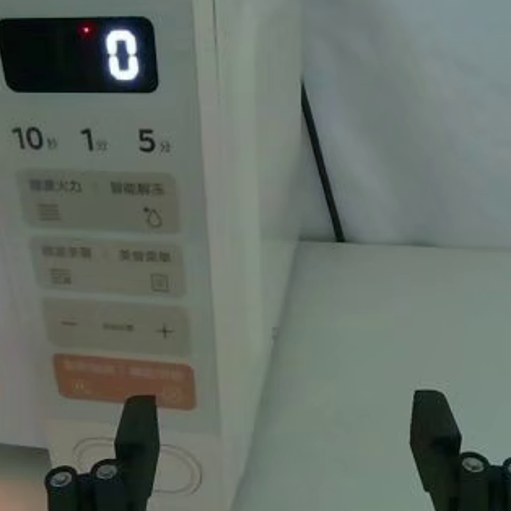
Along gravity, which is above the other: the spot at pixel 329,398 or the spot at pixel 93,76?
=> spot at pixel 93,76
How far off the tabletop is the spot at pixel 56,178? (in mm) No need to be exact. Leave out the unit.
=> 178
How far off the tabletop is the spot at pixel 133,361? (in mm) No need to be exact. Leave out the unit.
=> 102
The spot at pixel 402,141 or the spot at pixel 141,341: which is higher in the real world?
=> spot at pixel 141,341
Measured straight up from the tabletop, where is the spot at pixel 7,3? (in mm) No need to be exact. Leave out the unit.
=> 237
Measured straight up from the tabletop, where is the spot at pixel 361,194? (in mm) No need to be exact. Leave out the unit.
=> 39
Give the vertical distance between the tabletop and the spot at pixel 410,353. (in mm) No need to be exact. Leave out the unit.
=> 0
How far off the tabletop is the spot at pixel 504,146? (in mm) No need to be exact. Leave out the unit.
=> 88
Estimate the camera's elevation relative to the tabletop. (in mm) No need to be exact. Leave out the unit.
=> 264
